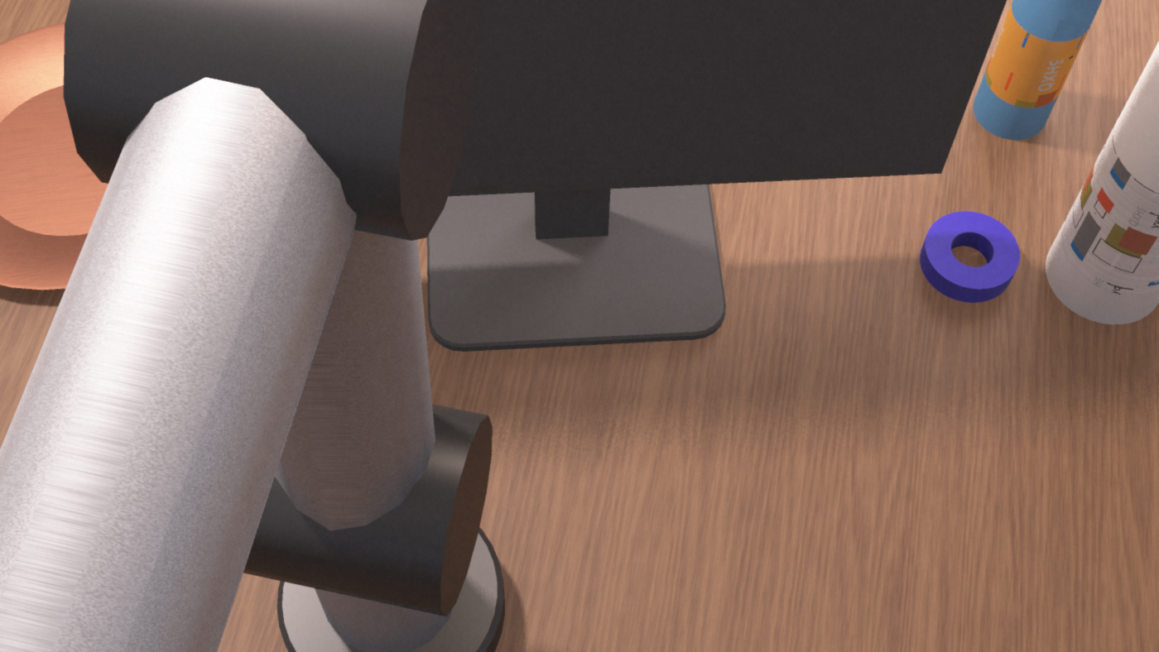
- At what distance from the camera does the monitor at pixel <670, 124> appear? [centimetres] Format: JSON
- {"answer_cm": 95.2}
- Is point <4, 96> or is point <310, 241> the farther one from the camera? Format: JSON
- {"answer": "point <4, 96>"}
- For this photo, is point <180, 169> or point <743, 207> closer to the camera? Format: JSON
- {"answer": "point <180, 169>"}
